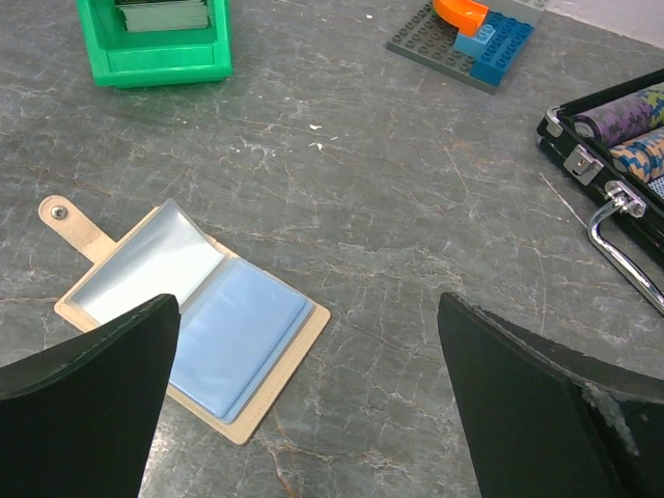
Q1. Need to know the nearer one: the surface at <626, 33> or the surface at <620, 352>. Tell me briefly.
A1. The surface at <620, 352> is closer to the camera.

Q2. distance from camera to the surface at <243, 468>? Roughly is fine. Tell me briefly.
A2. 255 mm.

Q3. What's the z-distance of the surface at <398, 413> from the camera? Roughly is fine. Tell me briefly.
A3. 282 mm, roughly.

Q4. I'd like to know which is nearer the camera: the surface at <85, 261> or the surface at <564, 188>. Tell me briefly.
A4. The surface at <85, 261> is closer.

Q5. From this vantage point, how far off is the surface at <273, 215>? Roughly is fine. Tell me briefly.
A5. I'd say 355 mm.

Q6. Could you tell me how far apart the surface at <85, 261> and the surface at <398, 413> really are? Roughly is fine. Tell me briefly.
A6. Straight line: 241 mm.

